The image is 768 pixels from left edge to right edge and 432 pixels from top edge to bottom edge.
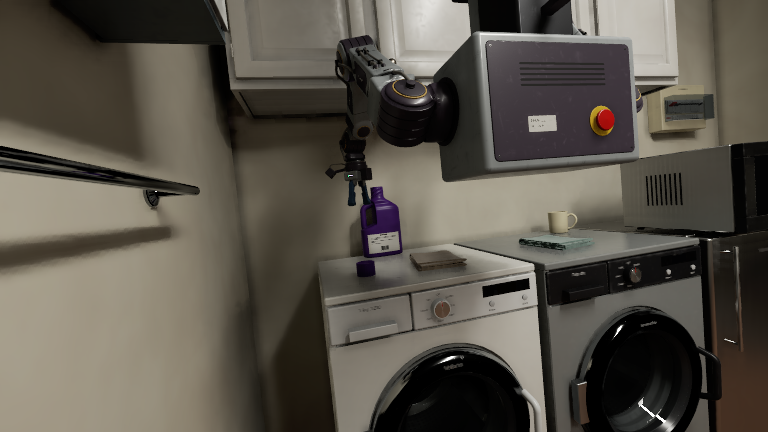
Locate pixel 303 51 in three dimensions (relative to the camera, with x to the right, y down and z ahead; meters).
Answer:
(-0.250, -0.511, 0.971)

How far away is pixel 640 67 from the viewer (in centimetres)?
128.0

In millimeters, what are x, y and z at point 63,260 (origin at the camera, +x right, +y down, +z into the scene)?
(-354, 49, 344)

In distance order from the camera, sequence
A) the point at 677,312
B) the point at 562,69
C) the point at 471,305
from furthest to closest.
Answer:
1. the point at 677,312
2. the point at 471,305
3. the point at 562,69

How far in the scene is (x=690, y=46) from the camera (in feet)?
5.892

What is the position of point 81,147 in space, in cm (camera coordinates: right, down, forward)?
(-38.0, -8.6, 39.2)

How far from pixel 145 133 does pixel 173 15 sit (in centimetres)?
24.3

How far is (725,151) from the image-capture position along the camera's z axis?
3.221 feet

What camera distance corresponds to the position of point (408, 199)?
141.2cm

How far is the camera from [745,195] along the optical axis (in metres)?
0.948

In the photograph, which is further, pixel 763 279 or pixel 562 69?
pixel 763 279

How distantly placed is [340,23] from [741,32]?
2.265m

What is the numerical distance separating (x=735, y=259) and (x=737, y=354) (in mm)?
349

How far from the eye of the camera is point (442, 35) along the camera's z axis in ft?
3.525

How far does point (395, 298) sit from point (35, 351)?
2.041 feet

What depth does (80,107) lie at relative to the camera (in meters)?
0.398

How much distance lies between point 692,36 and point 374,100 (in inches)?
92.24

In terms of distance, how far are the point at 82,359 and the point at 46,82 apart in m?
0.314

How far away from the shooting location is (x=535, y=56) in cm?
47.0

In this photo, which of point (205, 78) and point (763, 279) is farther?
point (763, 279)

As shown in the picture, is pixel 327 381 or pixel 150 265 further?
pixel 327 381

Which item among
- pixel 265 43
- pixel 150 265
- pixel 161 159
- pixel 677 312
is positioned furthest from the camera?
pixel 677 312

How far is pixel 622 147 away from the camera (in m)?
0.513
